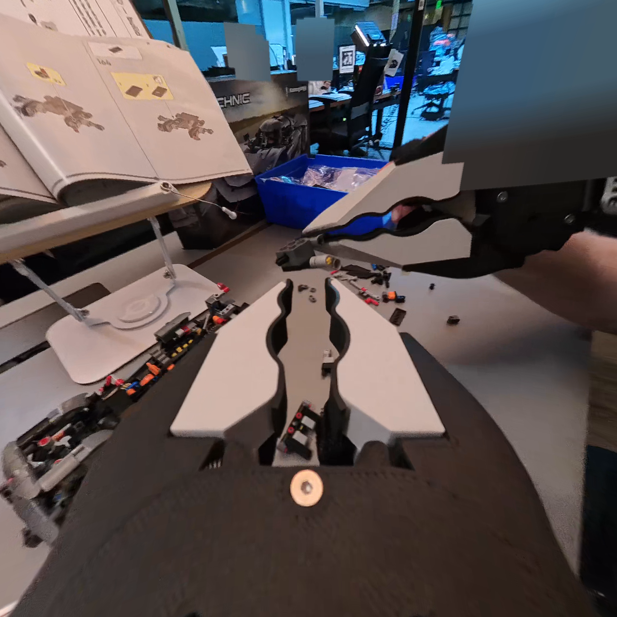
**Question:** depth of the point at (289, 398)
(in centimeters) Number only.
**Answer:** 29.5

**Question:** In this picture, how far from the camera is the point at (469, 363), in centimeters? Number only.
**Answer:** 31.5

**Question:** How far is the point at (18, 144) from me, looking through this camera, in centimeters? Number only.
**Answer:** 24.7

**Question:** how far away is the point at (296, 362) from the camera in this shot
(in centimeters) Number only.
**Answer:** 32.9

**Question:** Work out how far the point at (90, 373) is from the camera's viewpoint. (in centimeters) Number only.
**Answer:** 33.0

